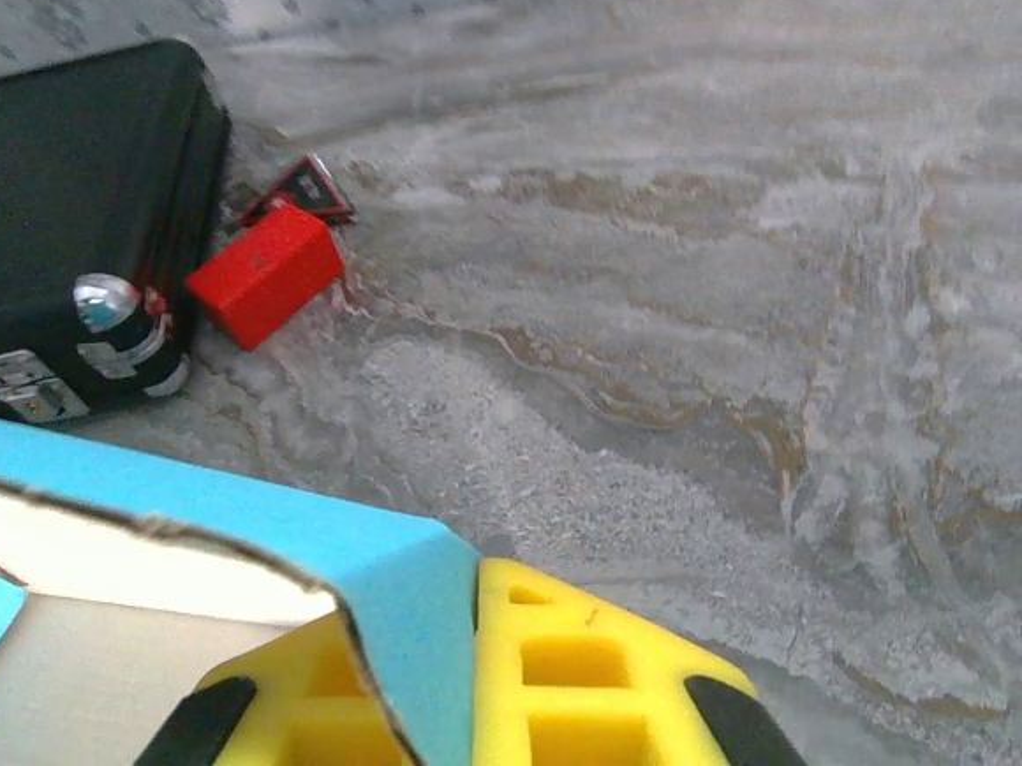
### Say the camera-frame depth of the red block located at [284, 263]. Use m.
It's 0.293 m away.

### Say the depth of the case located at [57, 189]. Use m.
It's 0.289 m away.

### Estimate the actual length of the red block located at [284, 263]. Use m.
0.063 m or so.

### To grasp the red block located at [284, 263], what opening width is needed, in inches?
Somewhere near 1.6 in.

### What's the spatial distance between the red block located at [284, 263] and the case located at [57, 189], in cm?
Around 10.1 cm.

